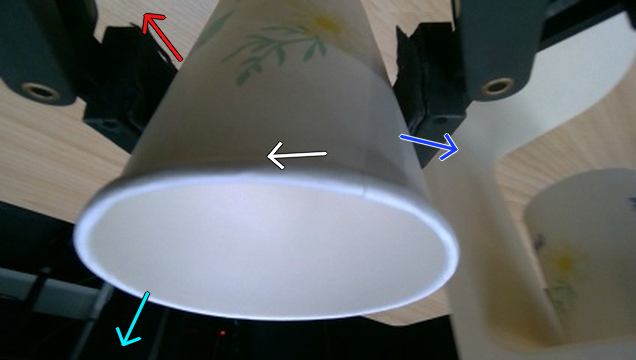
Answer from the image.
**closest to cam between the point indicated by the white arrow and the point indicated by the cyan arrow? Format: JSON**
{"result": "point indicated by the white arrow"}

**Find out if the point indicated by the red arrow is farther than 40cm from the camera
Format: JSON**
{"result": false}

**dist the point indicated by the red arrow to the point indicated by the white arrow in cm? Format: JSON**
{"result_cm": 21}

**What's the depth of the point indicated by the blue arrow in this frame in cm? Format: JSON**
{"result_cm": 21}

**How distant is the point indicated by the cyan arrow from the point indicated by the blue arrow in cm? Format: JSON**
{"result_cm": 182}

